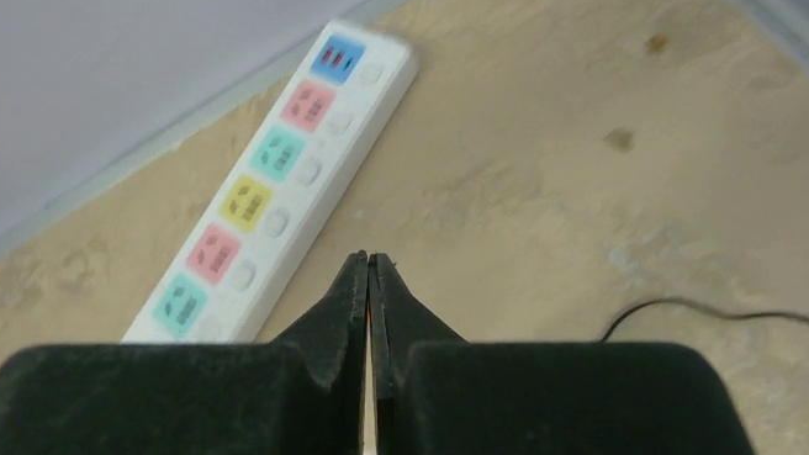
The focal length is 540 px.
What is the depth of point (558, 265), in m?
0.329
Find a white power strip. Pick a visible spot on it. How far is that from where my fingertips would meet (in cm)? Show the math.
Where the fingertips would meet: pixel (369, 272), depth ≈ 14.8 cm
White power strip: pixel (222, 284), depth ≈ 36.6 cm
Forward = object depth - fingertip depth = 36.6 - 14.8 = 21.8 cm
Right of the fingertips ≈ -10.3 cm
Down from the fingertips ≈ 4.7 cm
Straight-line distance = √(forward² + right² + down²) = √(21.8² + (-10.3)² + 4.7²) = 24.6 cm
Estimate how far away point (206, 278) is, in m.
0.371
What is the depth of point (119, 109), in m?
0.453
